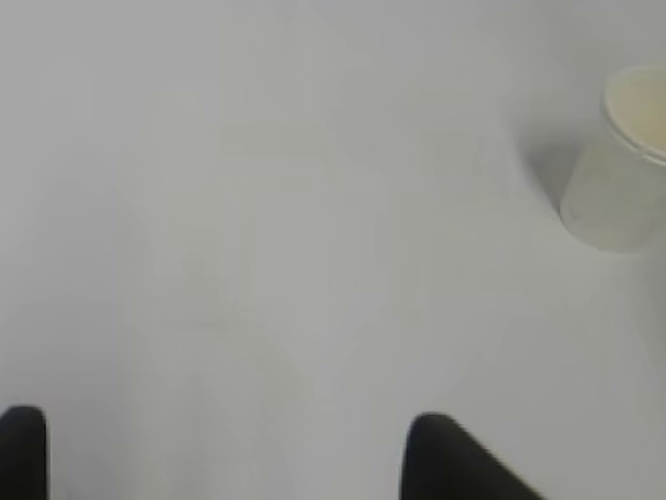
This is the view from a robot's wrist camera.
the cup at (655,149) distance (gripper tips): 34.6 cm.
